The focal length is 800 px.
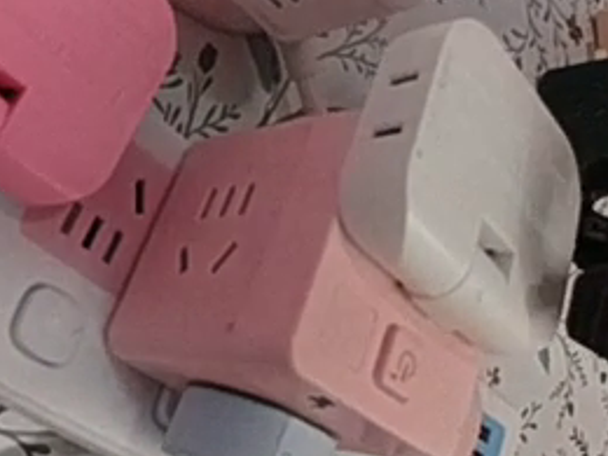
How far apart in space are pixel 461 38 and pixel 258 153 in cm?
5.0

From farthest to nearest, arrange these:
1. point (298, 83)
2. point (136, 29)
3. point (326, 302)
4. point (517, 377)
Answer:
point (517, 377) > point (298, 83) > point (136, 29) > point (326, 302)

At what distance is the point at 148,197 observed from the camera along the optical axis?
18.7 centimetres

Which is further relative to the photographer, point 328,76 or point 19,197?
point 328,76

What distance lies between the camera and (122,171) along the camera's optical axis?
7.26 inches

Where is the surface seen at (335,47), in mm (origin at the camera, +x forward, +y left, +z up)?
(284, -11, 65)

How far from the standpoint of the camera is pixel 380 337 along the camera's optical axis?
0.150 m

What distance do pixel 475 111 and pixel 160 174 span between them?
0.078m

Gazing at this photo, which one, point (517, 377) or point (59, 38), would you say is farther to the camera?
point (517, 377)

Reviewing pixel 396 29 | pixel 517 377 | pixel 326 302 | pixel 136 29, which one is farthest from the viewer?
pixel 517 377

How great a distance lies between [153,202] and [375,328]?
0.221 ft

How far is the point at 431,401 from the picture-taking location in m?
0.161

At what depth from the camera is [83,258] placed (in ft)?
0.572

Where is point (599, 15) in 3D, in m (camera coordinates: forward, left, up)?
(0.444, -0.177, 0.127)

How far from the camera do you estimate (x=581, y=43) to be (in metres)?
0.433

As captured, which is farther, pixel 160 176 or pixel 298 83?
pixel 298 83

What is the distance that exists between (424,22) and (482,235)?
0.638 ft

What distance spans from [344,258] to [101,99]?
6.1 cm

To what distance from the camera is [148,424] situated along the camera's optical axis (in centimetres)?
18.2

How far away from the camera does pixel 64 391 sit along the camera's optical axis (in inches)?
6.63

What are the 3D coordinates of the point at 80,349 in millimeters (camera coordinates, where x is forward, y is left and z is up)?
(172, 50, -27)

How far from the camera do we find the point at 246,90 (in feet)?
0.828

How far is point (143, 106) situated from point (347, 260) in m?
0.059
